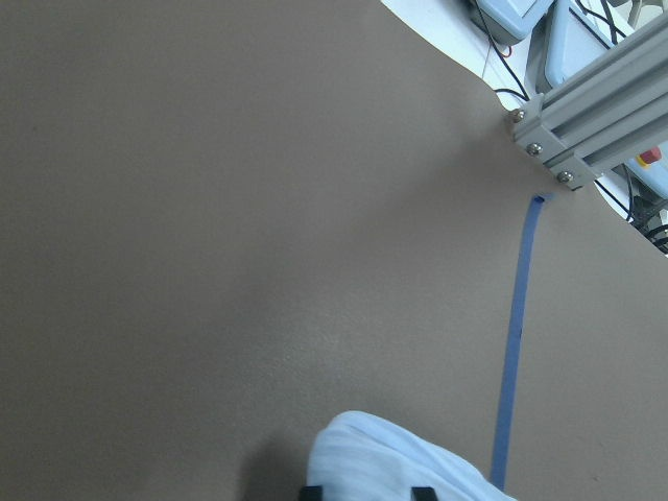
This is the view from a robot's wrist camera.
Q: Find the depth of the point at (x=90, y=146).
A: Roughly 7.3 in
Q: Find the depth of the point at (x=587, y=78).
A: Roughly 11.9 in
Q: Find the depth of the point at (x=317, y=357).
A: Roughly 8.0 in
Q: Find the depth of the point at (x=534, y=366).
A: Roughly 10.8 in
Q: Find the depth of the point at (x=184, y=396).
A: Roughly 6.8 in
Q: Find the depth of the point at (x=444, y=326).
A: Roughly 9.8 in
